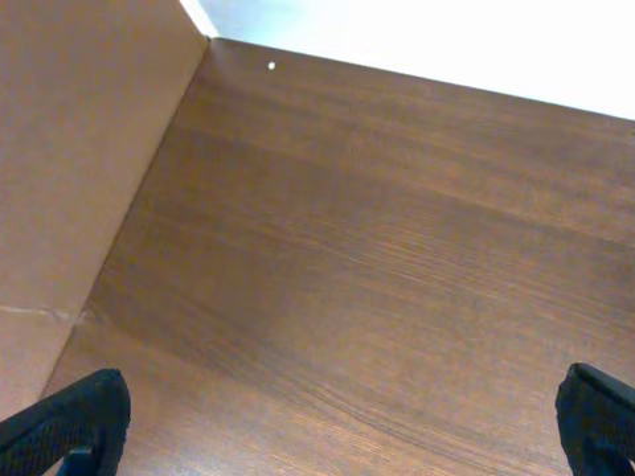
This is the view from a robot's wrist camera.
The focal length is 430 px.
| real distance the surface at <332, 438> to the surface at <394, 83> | 43.1 centimeters |
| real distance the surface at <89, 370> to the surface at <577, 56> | 65.4 centimeters |
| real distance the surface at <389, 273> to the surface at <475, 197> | 13.3 centimeters |
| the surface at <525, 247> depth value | 45.5 centimeters |
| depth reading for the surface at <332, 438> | 45.0 centimeters |
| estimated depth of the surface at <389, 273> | 48.4 centimeters |
